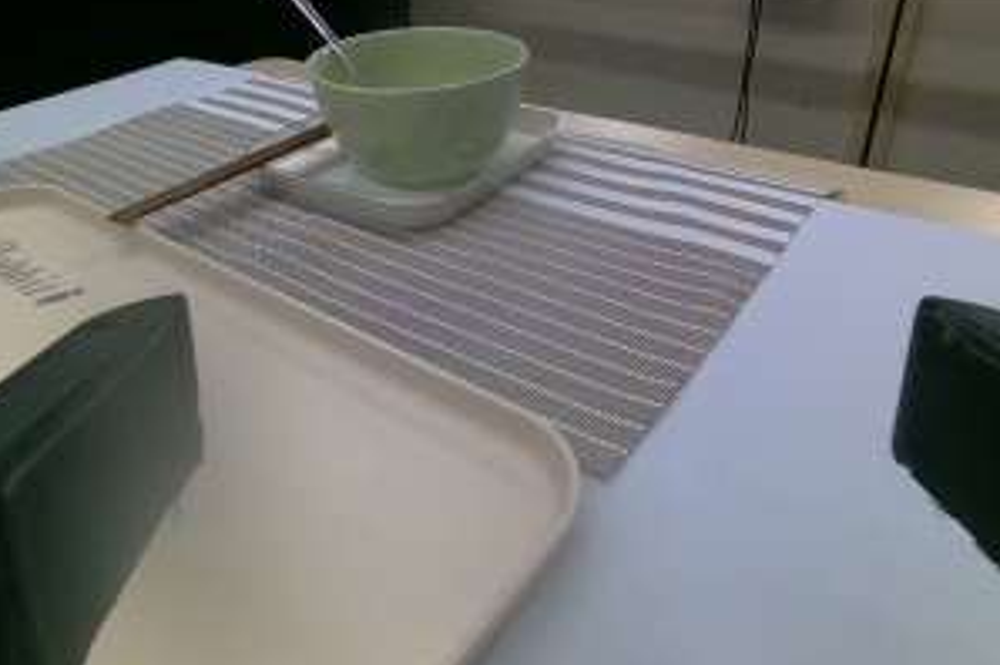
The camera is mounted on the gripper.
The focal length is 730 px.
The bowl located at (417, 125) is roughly 10.2 centimetres across.
